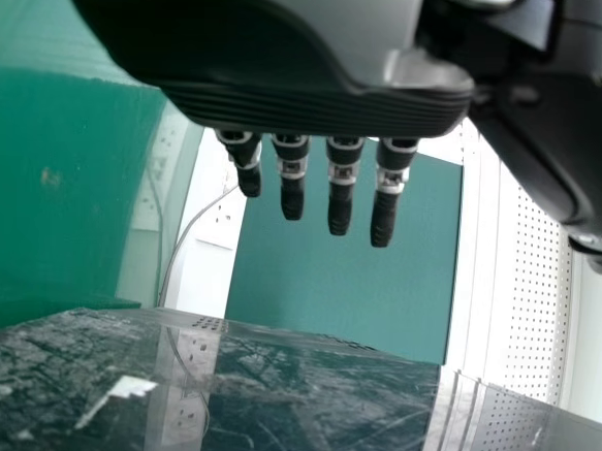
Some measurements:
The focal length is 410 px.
1. So how far away from us is the spot at pixel (114, 321) in this picture?
206 mm
2. So how far away from us is the spot at pixel (351, 362) in this picture?
211 mm
3. So how far away from us is the spot at pixel (276, 221) in this picture?
644 mm
4. So how far away from us is the spot at pixel (132, 323) in this picture?
210 mm
